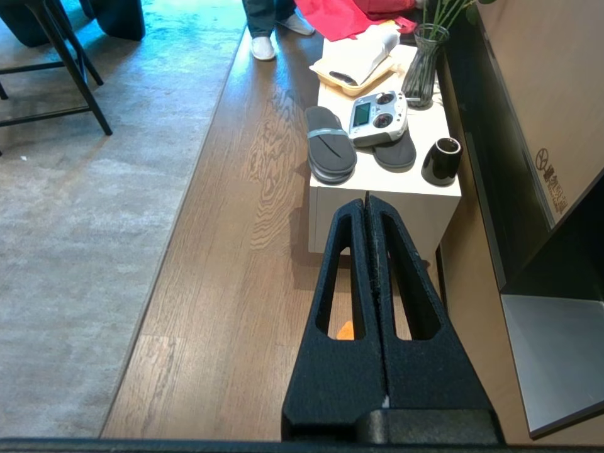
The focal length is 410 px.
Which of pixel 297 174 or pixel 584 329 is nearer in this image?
pixel 584 329

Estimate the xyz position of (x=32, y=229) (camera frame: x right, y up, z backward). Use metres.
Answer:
(-0.912, -0.012, -1.415)

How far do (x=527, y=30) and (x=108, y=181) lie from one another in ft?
4.686

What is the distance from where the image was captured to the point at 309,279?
1310 millimetres

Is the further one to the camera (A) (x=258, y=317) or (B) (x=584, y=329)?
(A) (x=258, y=317)

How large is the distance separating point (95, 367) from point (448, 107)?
131.2cm

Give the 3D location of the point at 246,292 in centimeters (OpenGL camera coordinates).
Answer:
(-17.4, -20.6, -127.2)

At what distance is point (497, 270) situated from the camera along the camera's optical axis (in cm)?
87.9

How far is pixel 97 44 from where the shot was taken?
83.19 inches

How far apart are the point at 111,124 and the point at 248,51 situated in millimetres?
791

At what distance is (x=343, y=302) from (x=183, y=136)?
0.980 meters

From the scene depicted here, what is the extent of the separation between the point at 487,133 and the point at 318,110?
459 millimetres

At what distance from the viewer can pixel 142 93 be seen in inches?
73.65

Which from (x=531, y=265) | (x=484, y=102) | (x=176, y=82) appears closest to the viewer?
(x=531, y=265)

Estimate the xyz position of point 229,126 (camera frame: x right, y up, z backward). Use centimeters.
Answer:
(-31.1, 42.7, -174.3)

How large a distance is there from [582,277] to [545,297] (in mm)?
91

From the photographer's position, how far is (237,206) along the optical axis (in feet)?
4.865

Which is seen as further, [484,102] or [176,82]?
[176,82]

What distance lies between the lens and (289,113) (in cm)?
180.7

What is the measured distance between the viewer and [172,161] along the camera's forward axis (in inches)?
63.59

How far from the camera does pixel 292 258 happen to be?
1349mm

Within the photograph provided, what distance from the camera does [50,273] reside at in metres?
1.313

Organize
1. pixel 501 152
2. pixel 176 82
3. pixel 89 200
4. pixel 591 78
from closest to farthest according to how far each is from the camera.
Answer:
pixel 591 78
pixel 501 152
pixel 89 200
pixel 176 82
